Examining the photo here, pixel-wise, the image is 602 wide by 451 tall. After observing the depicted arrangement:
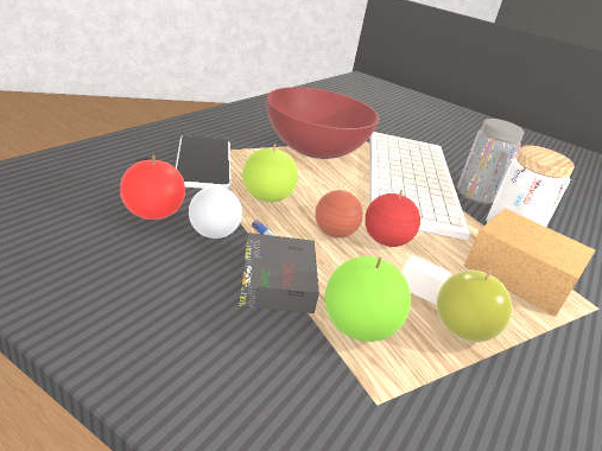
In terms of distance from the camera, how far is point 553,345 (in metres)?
0.470

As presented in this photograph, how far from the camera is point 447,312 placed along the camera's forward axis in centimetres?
43.6

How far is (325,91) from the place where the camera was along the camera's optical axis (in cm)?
82.6

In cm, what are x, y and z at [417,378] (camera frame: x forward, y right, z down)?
(40.6, 10.0, 13.1)

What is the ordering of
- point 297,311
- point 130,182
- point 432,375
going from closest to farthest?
point 432,375 → point 297,311 → point 130,182

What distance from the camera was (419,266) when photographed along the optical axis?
0.492 meters

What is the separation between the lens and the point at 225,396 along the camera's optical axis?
361 millimetres

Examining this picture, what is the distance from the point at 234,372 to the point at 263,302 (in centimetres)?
7.8

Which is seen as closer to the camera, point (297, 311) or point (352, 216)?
point (297, 311)

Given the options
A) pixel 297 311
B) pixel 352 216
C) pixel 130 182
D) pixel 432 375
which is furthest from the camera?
pixel 352 216

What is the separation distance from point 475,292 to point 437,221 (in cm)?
20.4

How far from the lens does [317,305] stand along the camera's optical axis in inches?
18.27

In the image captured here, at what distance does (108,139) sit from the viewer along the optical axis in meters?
0.691

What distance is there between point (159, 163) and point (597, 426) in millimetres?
485

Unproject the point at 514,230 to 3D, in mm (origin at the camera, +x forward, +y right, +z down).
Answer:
(546, 248, 6)

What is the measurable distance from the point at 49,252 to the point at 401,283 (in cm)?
33.5

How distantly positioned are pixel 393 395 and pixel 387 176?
0.386 meters

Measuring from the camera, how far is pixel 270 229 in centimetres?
56.3

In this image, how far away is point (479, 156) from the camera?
2.253 feet

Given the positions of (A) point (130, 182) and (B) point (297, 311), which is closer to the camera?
(B) point (297, 311)

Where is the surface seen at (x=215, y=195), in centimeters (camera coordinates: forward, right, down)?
(50.0, -8.9, -3.2)

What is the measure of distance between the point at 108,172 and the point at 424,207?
0.413 meters

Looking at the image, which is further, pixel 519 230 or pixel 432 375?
pixel 519 230
